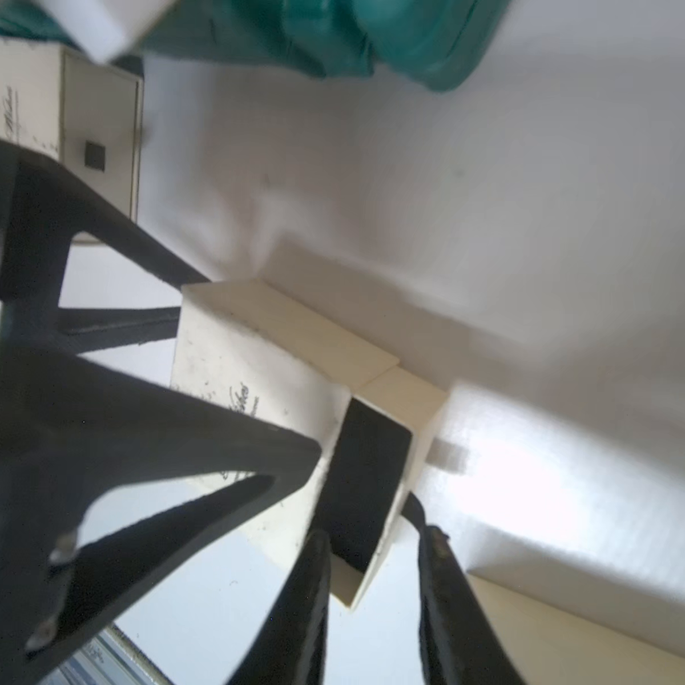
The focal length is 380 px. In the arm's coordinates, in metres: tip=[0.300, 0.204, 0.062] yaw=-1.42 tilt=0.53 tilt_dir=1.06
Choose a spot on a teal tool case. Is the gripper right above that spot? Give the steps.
Teal tool case: at (326, 39)
Going straight down, the gripper lands at: (401, 499)
Offset right in the image: about -0.019 m
Offset up in the image: about 0.121 m
Image right, in the arm's axes = (cos(yaw), sin(yaw)) = (cos(-1.42), sin(-1.42)) = (0.150, -0.989)
Image up, in the arm's axes = (-sin(yaw), cos(yaw)) = (0.989, 0.150)
Move = offset right * image right + offset up * image up = -0.019 * (0.150, -0.989) + 0.121 * (0.989, 0.150) = (0.117, 0.037) m
Target = tip + move = (0.300, 0.204) + (0.117, 0.037) = (0.417, 0.241) m
Length of the move = sqrt(0.117^2 + 0.037^2) = 0.123 m
Lined up (within 0.02 m)? 0.123 >= 0.02, so no
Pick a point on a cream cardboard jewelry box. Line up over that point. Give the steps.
Cream cardboard jewelry box: at (265, 358)
Going straight down, the gripper lands at: (401, 499)
Offset right in the image: about -0.042 m
Offset up in the image: about 0.041 m
Image right, in the arm's axes = (cos(yaw), sin(yaw)) = (cos(-1.42), sin(-1.42)) = (0.150, -0.989)
Image up, in the arm's axes = (-sin(yaw), cos(yaw)) = (0.989, 0.150)
Move = offset right * image right + offset up * image up = -0.042 * (0.150, -0.989) + 0.041 * (0.989, 0.150) = (0.034, 0.048) m
Target = tip + move = (0.300, 0.204) + (0.034, 0.048) = (0.334, 0.252) m
Length of the move = sqrt(0.034^2 + 0.048^2) = 0.059 m
Lined up to begin with (within 0.02 m)? 0.059 >= 0.02, so no
